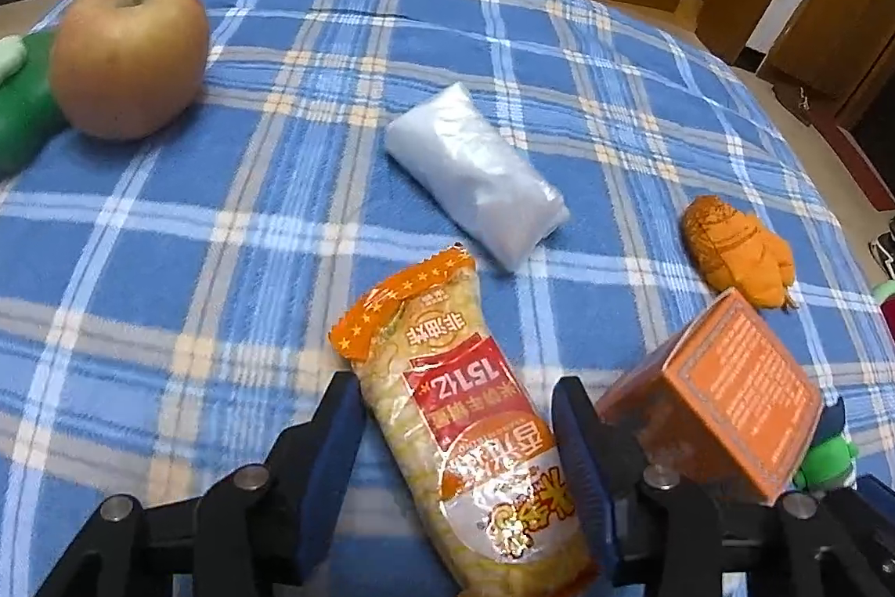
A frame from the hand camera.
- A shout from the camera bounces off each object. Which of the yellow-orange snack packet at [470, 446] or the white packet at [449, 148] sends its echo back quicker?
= the yellow-orange snack packet
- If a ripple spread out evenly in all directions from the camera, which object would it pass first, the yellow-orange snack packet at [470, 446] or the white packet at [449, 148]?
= the yellow-orange snack packet
